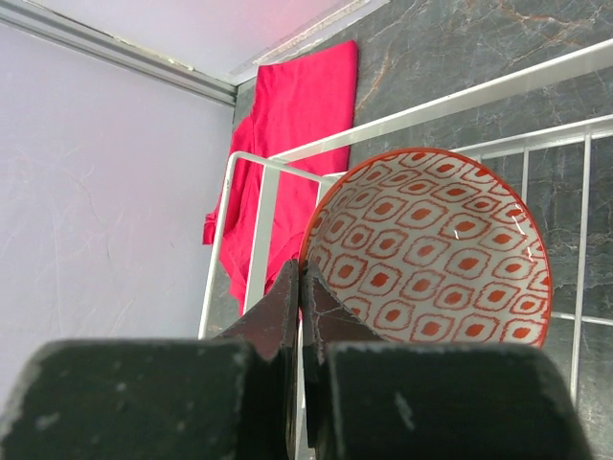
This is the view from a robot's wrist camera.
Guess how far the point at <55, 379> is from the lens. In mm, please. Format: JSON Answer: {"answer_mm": 32}
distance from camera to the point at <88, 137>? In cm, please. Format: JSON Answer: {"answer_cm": 56.6}
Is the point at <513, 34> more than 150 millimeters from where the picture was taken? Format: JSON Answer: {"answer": true}
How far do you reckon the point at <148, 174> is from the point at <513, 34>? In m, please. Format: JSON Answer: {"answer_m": 0.547}
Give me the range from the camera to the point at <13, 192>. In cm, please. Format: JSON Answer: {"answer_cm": 51.6}
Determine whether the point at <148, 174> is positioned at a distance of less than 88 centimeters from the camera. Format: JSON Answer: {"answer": true}
